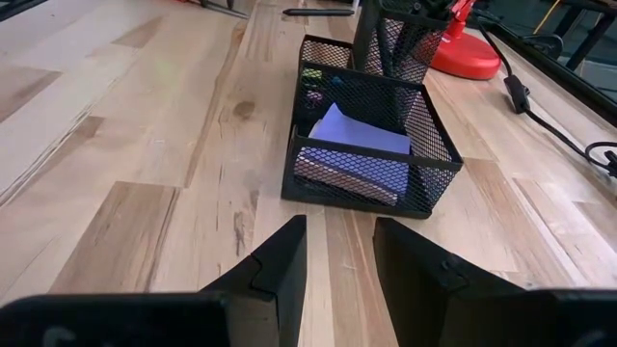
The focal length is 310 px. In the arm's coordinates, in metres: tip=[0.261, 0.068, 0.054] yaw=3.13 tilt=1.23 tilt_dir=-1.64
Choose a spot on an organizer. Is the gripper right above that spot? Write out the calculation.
Organizer: pixel (343, 174)
Going straight down, the gripper lands at: (311, 318)
Error right in the picture ≈ 0.017 m
Error up in the picture ≈ 0.087 m
Picture right, in the arm's axes = (cos(yaw), sin(yaw)) = (cos(3.13), sin(3.13)) = (-1.000, 0.012)
Picture up, in the arm's axes = (-sin(yaw), cos(yaw)) = (-0.012, -1.000)
Move = error right × picture right + error up × picture up = 0.017 × (-1.000, 0.012) + 0.087 × (-0.012, -1.000) = (-0.018, -0.087) m
New position = tip + move = (0.261, 0.068) + (-0.018, -0.087) = (0.243, -0.019) m
Distance to move = √((-0.018)² + (-0.087)²) = 0.089 m
Lined up (within 0.02 m)? 0.089 ≥ 0.02, so no
